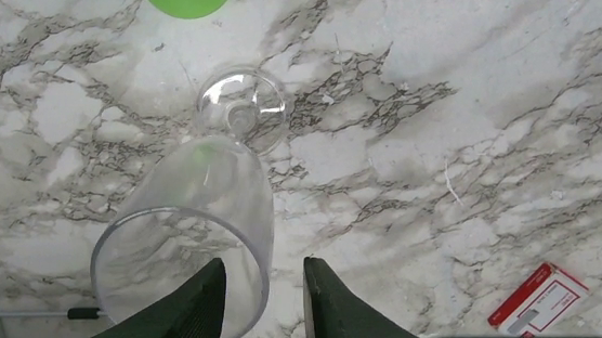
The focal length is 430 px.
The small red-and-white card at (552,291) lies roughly 29.2 centimetres from the fingertips.
